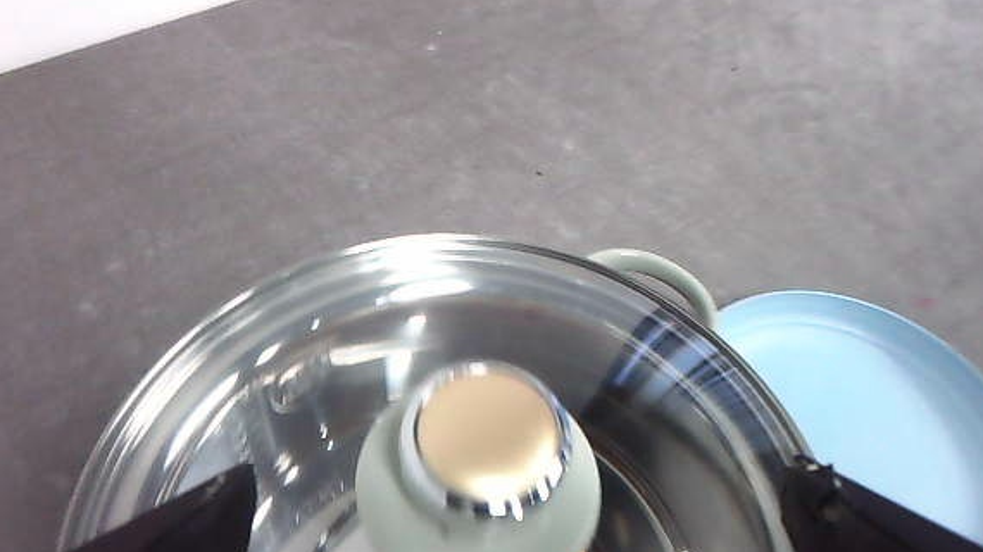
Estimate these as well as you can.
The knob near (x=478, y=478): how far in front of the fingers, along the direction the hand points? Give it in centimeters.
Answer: That'd be 6.2 cm.
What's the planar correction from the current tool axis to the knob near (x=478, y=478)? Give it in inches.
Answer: Go 0.5 in to the left and 1.4 in down.
